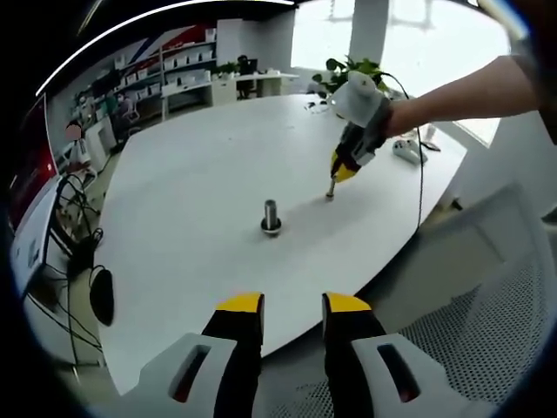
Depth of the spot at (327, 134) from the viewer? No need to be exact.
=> ~66 centimeters
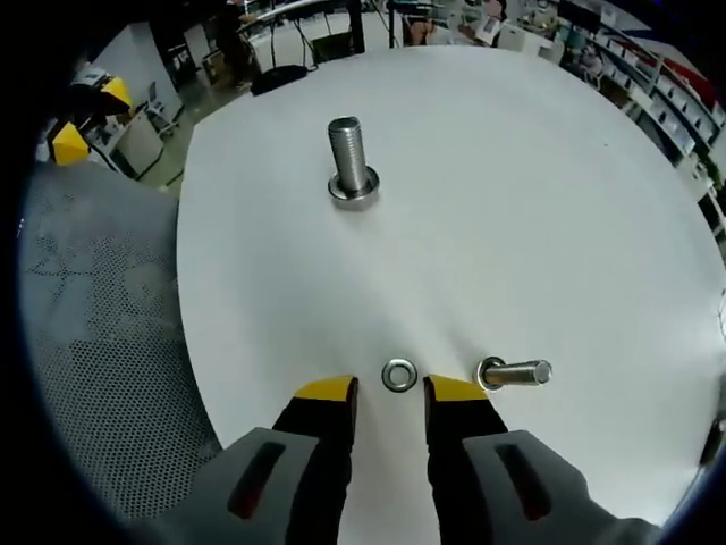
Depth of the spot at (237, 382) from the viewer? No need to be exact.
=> ~13 centimeters
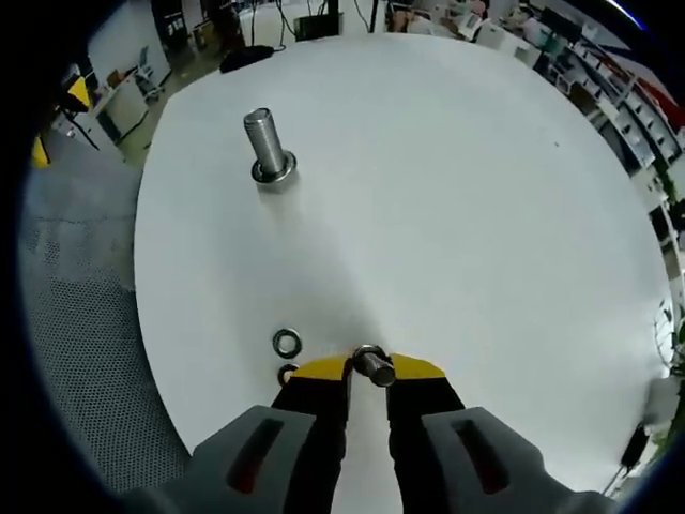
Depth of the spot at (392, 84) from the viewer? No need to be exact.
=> ~24 centimeters
